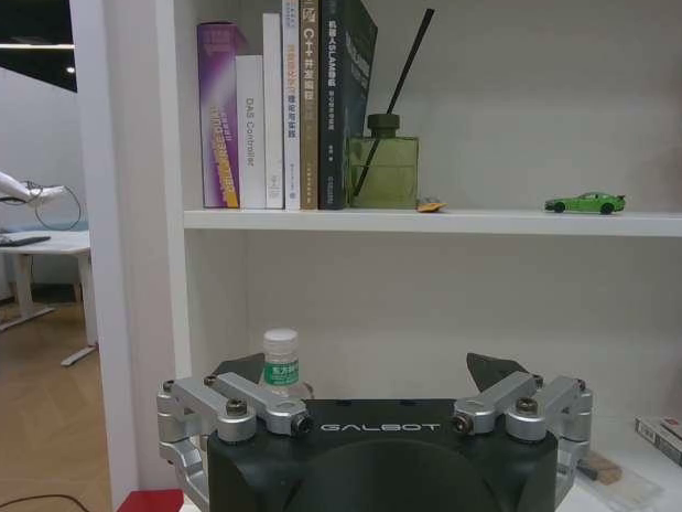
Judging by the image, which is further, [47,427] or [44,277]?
[44,277]

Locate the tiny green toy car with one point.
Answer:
[585,202]

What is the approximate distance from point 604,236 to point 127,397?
83.1 cm

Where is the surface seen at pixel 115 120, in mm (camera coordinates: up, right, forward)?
(212, -355, 682)

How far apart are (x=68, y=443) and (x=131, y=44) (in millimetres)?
1864

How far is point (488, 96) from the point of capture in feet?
2.105

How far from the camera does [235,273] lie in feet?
2.090

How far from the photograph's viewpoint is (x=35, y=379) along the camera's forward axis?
2.438m

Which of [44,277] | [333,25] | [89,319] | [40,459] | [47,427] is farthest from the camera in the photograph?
[44,277]

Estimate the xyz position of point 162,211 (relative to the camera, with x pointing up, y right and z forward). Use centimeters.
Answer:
(7.2, -28.8, 70.1)

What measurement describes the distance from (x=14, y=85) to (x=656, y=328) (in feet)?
15.545

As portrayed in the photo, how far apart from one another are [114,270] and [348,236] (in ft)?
1.283

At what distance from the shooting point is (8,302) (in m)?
3.748

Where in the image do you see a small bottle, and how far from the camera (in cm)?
[282, 359], 48.9 cm

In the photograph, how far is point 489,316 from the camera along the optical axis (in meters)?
0.694

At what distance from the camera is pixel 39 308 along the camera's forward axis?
3611 mm

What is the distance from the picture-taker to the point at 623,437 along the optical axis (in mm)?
650

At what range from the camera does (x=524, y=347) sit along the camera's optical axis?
699 millimetres

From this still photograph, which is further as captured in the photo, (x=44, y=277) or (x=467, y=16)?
(x=44, y=277)
